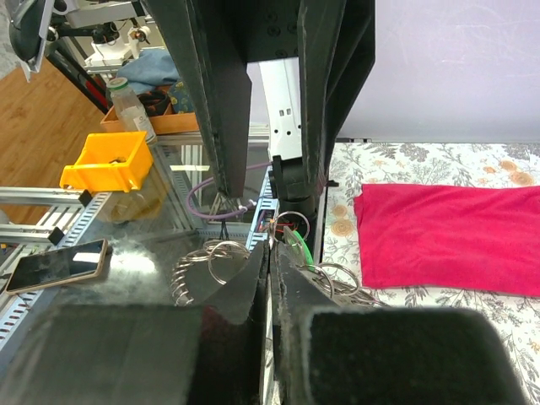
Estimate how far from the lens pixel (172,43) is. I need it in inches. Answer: 4.8 inches.
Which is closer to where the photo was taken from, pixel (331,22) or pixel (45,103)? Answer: Pixel (331,22).
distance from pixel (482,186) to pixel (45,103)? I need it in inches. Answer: 88.1 inches.
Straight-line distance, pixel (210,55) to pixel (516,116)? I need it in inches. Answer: 32.0 inches.
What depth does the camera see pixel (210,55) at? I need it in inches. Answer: 4.9 inches.
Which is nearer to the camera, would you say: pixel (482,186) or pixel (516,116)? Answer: Pixel (482,186).
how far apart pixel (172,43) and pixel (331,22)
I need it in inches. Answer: 2.3 inches.
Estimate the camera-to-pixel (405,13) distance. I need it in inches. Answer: 23.9 inches.
